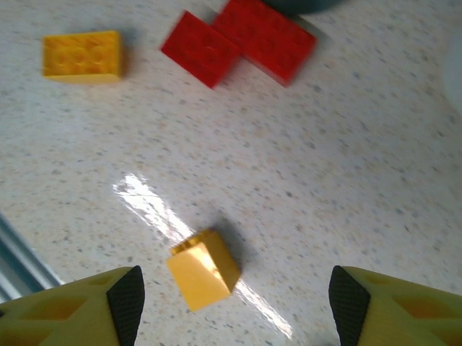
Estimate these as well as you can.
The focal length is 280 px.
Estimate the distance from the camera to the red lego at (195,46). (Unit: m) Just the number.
0.186

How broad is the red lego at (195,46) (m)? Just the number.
0.031

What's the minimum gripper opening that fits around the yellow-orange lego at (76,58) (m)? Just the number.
0.035

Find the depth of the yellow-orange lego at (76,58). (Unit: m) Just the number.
0.208

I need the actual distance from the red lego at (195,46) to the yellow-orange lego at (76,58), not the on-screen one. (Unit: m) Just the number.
0.095

